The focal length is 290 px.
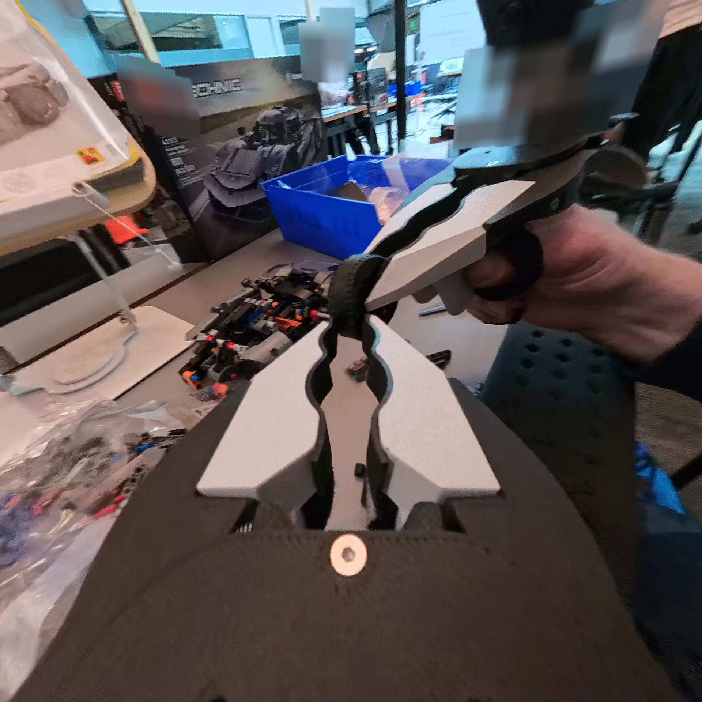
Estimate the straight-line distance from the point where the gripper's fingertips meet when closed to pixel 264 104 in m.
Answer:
0.59

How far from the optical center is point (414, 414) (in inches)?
3.20

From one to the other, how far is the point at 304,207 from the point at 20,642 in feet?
1.64

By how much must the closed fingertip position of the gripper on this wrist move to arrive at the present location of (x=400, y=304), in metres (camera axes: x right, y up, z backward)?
(0.062, 0.044, -0.222)

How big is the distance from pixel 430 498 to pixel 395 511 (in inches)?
5.99

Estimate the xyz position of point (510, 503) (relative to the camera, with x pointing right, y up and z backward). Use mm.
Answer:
(33, -31, -60)

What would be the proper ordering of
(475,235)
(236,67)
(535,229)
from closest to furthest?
(475,235) < (535,229) < (236,67)

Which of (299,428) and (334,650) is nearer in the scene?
(334,650)

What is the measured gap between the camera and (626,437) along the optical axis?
19.7 cm

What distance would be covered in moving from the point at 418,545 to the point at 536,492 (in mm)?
31

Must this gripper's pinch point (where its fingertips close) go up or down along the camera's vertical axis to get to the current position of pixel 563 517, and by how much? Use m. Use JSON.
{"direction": "down", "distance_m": 0.048}

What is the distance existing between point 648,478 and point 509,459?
777mm

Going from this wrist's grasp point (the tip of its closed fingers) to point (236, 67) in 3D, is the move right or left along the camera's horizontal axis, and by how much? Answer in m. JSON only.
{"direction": "left", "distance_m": 0.185}

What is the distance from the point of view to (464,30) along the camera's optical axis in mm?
3905

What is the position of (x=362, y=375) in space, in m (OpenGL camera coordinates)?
(0.011, -0.024, -0.286)

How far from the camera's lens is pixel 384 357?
104 mm

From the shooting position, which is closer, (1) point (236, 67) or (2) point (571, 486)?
(2) point (571, 486)

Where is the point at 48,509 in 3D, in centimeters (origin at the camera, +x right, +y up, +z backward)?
(-23.5, -12.3, -22.9)

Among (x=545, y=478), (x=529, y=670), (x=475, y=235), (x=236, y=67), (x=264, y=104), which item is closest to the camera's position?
(x=529, y=670)

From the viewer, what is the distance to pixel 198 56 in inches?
196.14

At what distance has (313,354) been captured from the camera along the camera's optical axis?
0.11 m

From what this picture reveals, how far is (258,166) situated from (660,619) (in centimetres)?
75.9

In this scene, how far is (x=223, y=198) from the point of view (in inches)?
20.72

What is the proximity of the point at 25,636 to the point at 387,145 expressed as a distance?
4197 millimetres

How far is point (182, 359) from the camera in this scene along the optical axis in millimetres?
348

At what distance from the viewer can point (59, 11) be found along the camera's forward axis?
4.21 metres

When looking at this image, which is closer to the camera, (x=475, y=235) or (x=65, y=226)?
(x=475, y=235)
